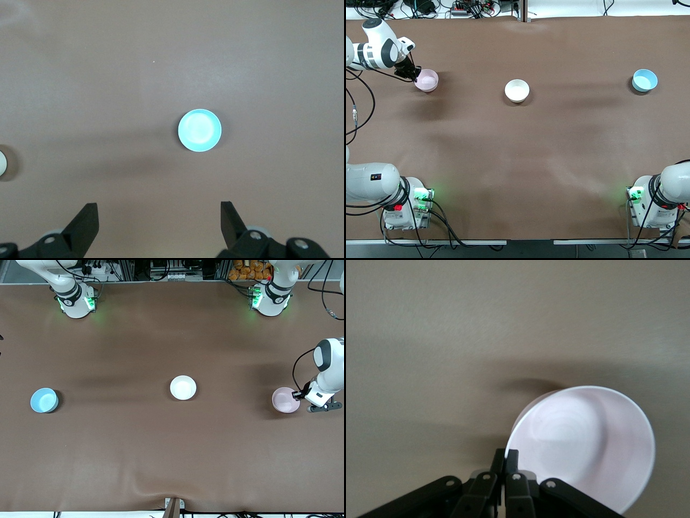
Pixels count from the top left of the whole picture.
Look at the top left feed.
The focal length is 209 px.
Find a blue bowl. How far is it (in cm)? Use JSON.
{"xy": [199, 130], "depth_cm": 60.7}
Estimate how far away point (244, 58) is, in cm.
58.5
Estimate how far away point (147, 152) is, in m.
0.63
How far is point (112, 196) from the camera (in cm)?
65.3
